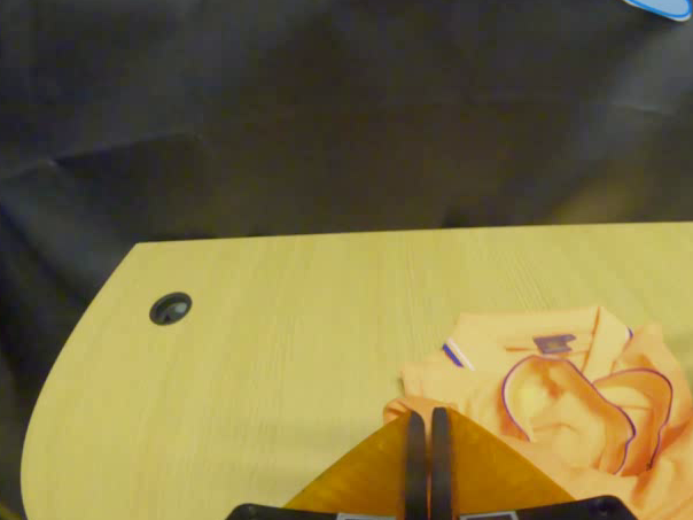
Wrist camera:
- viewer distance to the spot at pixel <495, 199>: 46.2 centimeters
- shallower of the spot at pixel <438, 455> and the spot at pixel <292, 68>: the spot at pixel <438, 455>
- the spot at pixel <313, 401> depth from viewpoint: 30.9 centimeters
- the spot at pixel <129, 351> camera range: 38.0 centimeters
